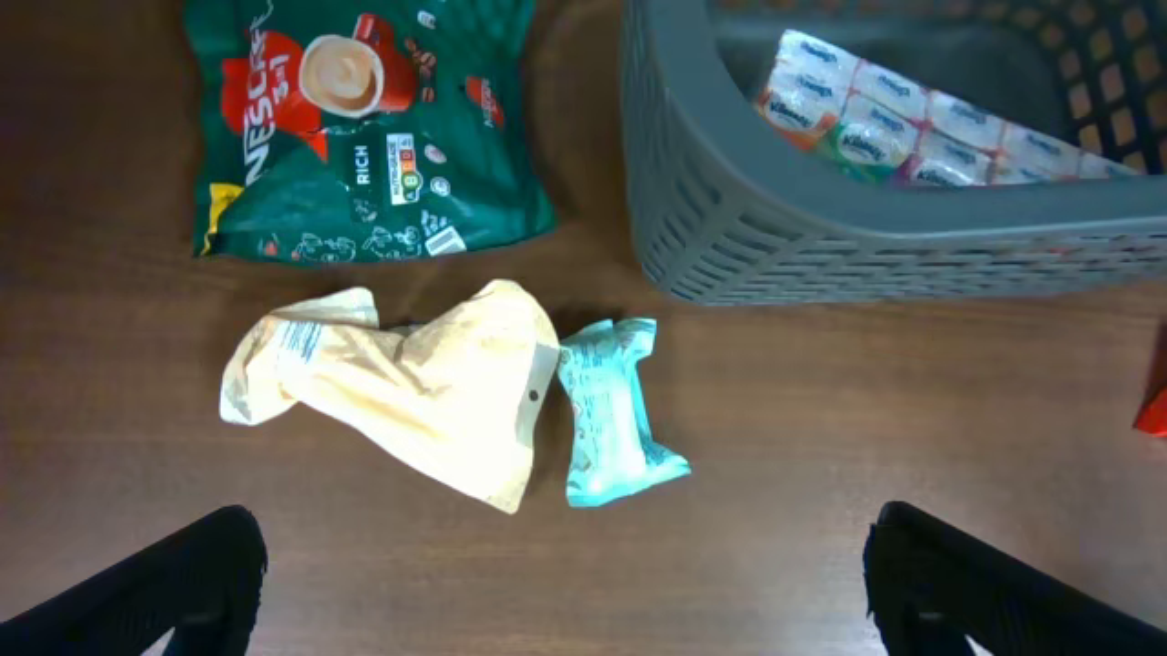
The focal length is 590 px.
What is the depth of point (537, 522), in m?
0.402
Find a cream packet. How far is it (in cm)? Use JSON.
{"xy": [429, 390], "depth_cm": 38.2}
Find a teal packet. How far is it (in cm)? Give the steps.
Pixel: (611, 418)
Edge pixels: (591, 324), (631, 495)
Size in the image = √((631 − 591)² + (495 − 324)²) = 176 px
Real size ≈ 11.5 cm
Depth = focal length × real size / size in the image = 590 × 11.5 / 176 = 38.6 cm
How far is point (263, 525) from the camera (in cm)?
38.5
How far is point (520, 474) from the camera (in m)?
0.388
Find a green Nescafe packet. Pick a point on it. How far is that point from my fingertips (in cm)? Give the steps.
Where the fingertips would meet: at (580, 538), depth ≈ 9.5 cm
Green Nescafe packet: at (367, 128), depth ≈ 36.6 cm
Ahead = object depth − fingertip depth = 36.6 − 9.5 = 27.1 cm
Right of the fingertips ≈ -13.5 cm
Down from the fingertips ≈ -15.8 cm
Distance = √(ahead² + right² + down²) = √(27.1² + (-13.5)² + (-15.8)²) = 34.2 cm
